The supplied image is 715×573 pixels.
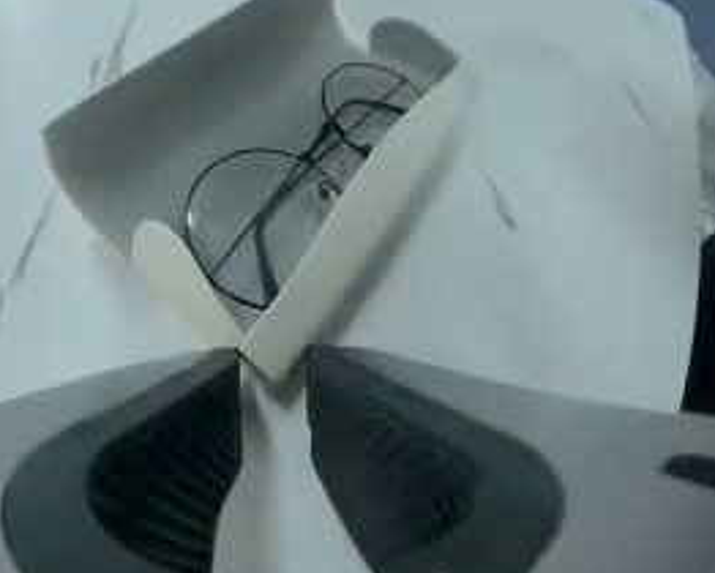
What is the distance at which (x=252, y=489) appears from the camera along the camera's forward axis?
0.107 meters

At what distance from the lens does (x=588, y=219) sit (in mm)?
171

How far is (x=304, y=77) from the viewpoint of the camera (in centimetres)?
16.4

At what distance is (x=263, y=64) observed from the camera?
5.82 inches

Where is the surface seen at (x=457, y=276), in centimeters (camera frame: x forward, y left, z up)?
(14.7, -3.4, 0.3)

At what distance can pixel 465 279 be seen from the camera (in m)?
0.147

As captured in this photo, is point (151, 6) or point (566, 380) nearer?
point (566, 380)

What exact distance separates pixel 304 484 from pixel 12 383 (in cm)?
8.8

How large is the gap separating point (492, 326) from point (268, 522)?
89 mm

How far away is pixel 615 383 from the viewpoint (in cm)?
14.2

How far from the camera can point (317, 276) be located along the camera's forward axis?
12.4cm

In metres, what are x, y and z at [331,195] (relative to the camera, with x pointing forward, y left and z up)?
(0.146, 0.009, 0.032)

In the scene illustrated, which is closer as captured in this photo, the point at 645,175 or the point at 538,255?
the point at 538,255

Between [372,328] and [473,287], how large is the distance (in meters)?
0.039

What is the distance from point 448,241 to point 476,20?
0.174 m

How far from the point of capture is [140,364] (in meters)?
0.112

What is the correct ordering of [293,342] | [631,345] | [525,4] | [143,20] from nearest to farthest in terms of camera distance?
1. [293,342]
2. [631,345]
3. [143,20]
4. [525,4]

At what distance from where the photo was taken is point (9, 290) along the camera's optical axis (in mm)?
108

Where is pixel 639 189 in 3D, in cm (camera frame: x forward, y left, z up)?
(18.7, -14.0, 3.8)

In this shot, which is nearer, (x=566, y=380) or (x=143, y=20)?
(x=566, y=380)

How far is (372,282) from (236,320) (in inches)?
1.81

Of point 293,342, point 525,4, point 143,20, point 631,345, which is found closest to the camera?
point 293,342

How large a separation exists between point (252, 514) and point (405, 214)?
10.7cm
